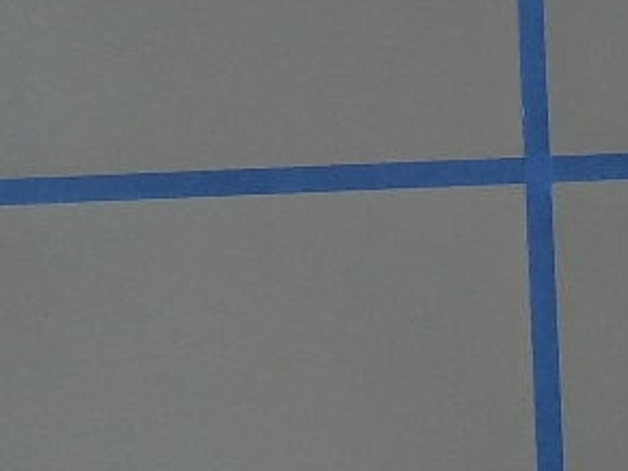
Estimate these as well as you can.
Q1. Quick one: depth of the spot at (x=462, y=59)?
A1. It's roughly 15 in from the lens.

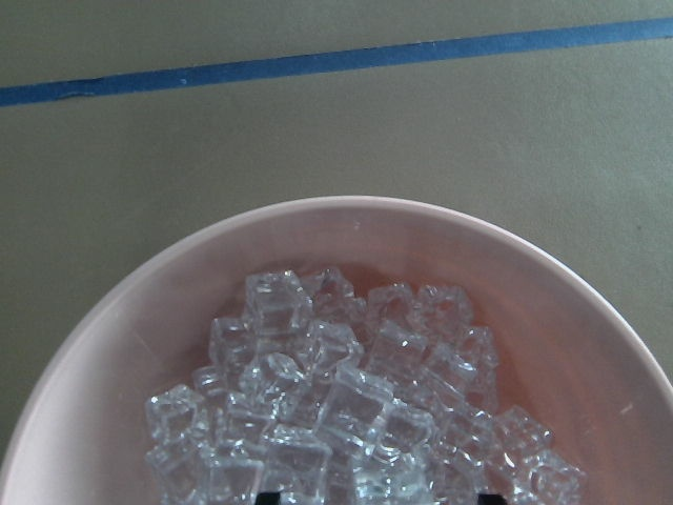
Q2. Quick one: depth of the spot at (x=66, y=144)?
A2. It's roughly 10 in from the lens.

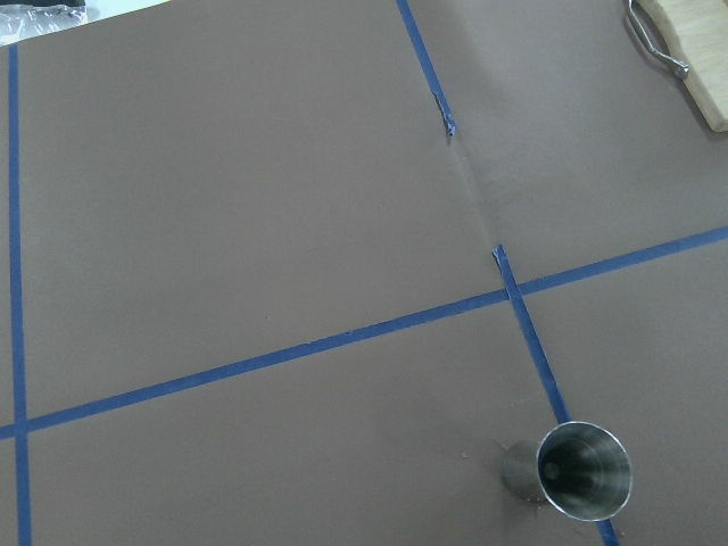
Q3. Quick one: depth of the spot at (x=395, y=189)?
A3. It's roughly 18 in from the lens.

